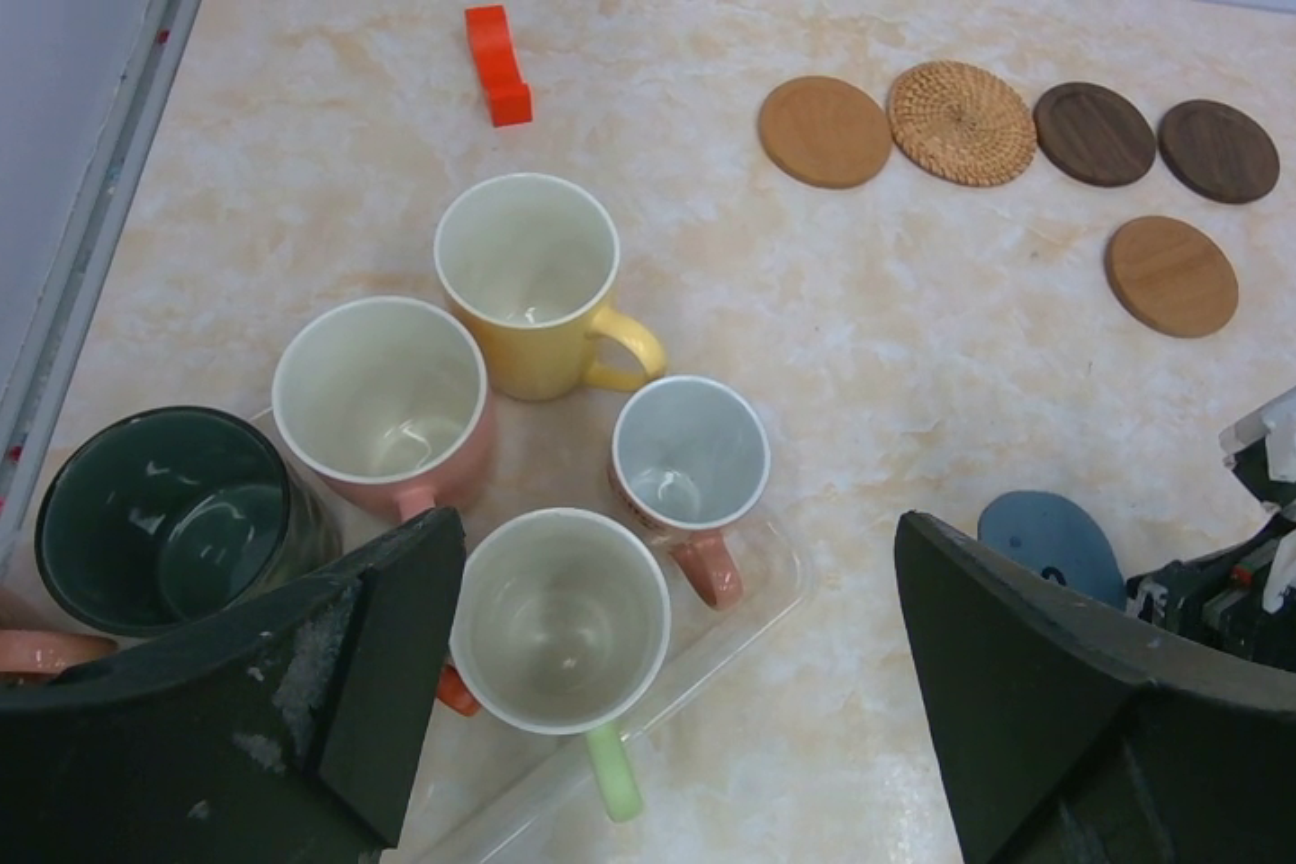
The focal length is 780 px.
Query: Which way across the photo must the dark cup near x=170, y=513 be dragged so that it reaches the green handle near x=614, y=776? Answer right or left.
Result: right
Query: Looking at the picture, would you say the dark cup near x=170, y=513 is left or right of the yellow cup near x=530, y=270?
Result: left
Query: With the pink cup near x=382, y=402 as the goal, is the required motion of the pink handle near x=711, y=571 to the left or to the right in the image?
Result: left
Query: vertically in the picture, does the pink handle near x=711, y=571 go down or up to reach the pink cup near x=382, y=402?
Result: up
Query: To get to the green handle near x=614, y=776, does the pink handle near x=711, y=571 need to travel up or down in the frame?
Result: down
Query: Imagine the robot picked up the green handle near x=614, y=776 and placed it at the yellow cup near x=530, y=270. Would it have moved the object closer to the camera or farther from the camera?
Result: farther
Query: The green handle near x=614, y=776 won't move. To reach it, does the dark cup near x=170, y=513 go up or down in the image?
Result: down
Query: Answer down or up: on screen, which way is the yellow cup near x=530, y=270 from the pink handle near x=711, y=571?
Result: up
